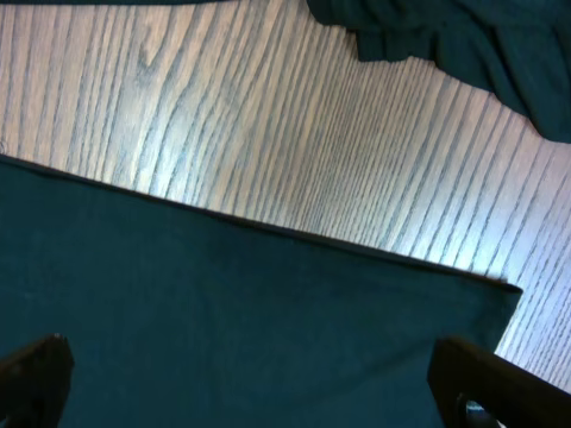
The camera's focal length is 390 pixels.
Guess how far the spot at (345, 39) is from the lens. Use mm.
Approximately 213mm.
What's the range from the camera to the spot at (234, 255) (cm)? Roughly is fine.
I'd estimate 23cm.
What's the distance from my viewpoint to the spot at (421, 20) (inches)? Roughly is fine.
Somewhere near 8in.
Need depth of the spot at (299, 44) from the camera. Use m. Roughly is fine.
The camera is 0.21m from the spot at (299, 44).
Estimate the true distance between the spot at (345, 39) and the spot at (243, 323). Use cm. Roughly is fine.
About 18cm.
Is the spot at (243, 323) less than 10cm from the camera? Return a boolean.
False
